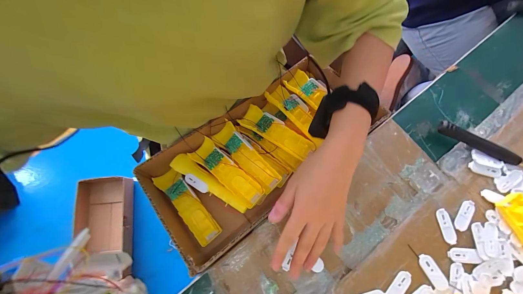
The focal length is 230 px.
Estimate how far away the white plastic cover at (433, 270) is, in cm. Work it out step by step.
Edge pixels: (421, 254), (445, 289)
True span ≈ 6.1 cm
Span in the image = √((445 - 421)² + (289 - 254)²) = 42 px
Depth = focal length × true span / span in the image = 230 × 6.1 / 42 = 33.4 cm
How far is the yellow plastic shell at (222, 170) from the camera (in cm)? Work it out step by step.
Edge pixels: (199, 147), (259, 202)
True span ≈ 15.3 cm
Span in the image = √((259 - 199)² + (202 - 147)²) = 81 px
Depth = focal length × true span / span in the image = 230 × 15.3 / 81 = 43.4 cm
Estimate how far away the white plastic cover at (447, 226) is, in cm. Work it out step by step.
Edge pixels: (440, 208), (453, 245)
True span ≈ 5.9 cm
Span in the image = √((453 - 440)² + (245 - 208)²) = 39 px
Depth = focal length × true span / span in the image = 230 × 5.9 / 39 = 34.8 cm
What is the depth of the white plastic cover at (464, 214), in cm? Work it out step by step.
Edge pixels: (471, 200), (458, 230)
True span ≈ 5.0 cm
Span in the image = √((471 - 458)² + (230 - 200)²) = 33 px
Depth = focal length × true span / span in the image = 230 × 5.0 / 33 = 34.8 cm
